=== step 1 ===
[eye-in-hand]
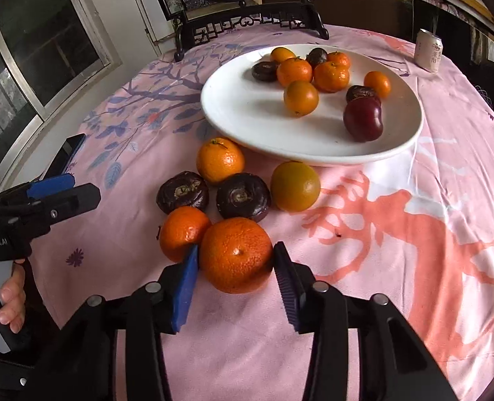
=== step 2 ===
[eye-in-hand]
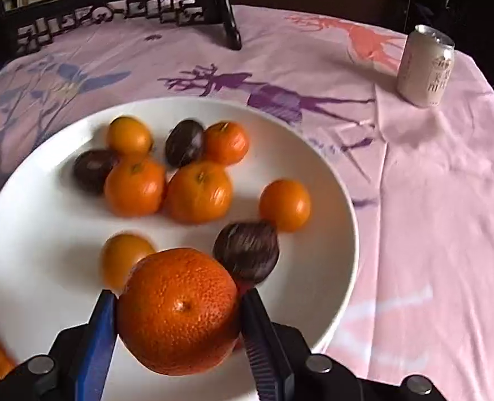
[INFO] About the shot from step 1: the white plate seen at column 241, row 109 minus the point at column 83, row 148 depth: -0.07 metres
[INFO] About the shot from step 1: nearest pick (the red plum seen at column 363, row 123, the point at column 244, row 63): The red plum seen at column 363, row 123
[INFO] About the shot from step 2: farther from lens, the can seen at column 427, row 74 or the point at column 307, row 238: The can seen at column 427, row 74
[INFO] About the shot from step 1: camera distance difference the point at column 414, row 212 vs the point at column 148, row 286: 0.06 metres
